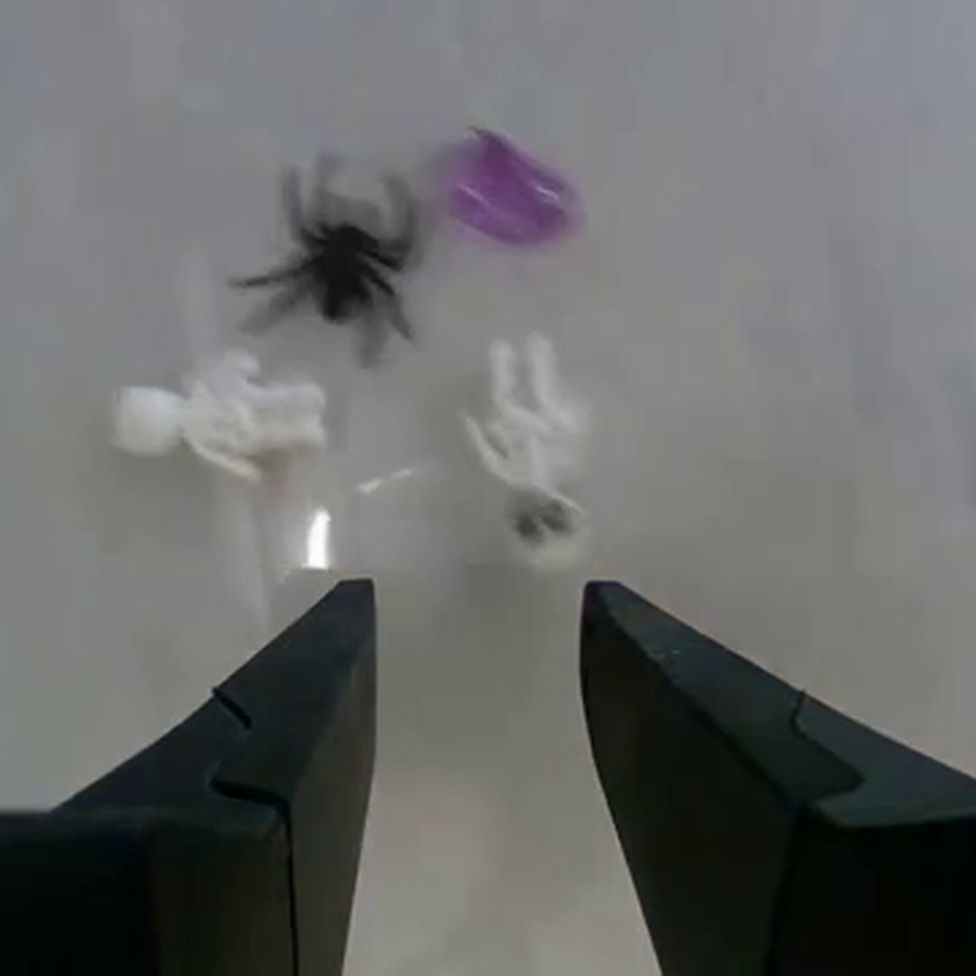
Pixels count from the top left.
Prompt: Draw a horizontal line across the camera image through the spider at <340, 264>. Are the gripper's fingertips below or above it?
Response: Below.

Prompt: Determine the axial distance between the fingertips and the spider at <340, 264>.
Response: 5.9 cm.

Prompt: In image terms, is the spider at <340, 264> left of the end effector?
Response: Yes.

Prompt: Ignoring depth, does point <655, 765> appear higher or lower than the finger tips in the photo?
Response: Lower.

